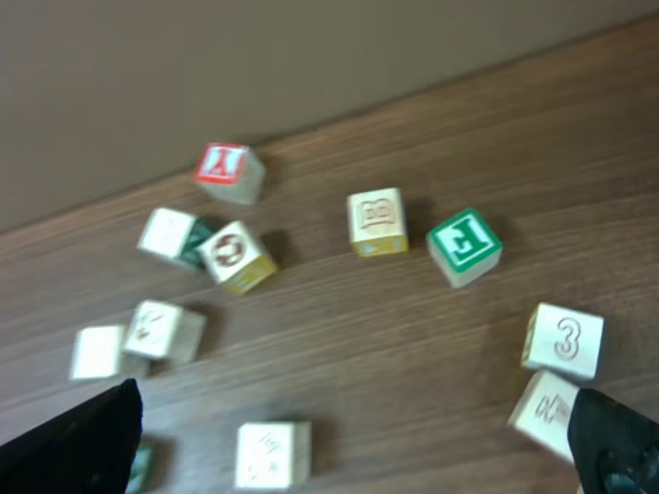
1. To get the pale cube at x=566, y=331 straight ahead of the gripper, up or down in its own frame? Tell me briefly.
Move the gripper down.
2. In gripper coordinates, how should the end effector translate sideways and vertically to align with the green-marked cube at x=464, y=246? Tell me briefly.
It's 5.9 centimeters to the right and 3.1 centimeters down.
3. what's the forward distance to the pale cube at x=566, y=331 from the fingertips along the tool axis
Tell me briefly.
Approximately 11.2 centimeters.
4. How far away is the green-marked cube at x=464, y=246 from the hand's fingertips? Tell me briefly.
16.6 centimeters in a straight line.
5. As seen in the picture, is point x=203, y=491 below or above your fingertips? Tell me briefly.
Point x=203, y=491 appears below the fingertips in the picture.
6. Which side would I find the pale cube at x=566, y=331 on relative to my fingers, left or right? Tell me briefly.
For the pale cube at x=566, y=331, it's right.
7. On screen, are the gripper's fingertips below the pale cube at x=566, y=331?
Yes.
